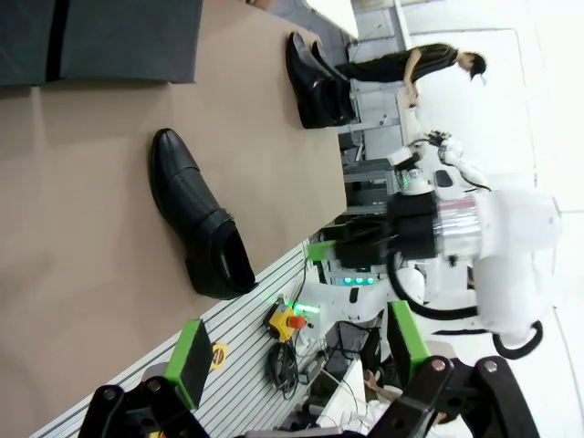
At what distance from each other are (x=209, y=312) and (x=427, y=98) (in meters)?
3.555

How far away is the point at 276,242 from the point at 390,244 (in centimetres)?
37.3

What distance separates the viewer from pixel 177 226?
17.95 inches

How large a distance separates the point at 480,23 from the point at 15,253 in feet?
13.692

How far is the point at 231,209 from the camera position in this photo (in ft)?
1.985

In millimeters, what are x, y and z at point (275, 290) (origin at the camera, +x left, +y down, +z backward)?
(49, 197, -972)

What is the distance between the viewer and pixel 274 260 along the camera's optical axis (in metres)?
0.727

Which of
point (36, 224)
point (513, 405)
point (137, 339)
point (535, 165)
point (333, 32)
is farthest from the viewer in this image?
point (333, 32)

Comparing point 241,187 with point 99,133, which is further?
point 241,187

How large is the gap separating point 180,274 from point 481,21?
4007mm

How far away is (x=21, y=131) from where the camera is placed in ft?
0.905

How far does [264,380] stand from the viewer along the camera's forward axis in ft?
2.957

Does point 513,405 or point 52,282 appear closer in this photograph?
point 513,405

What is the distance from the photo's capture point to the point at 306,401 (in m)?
1.087

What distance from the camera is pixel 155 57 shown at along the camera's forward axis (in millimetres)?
367

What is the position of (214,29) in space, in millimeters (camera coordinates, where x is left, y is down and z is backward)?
(149, -377, -557)

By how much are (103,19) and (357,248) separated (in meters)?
0.410

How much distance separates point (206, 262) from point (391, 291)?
0.637m

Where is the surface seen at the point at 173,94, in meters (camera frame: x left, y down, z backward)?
(0.188, -0.208, -0.482)

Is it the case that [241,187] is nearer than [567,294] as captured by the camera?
Yes

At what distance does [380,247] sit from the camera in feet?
1.276

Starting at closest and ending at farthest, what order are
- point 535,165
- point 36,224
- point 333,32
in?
point 36,224 → point 535,165 → point 333,32

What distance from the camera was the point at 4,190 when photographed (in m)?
0.262
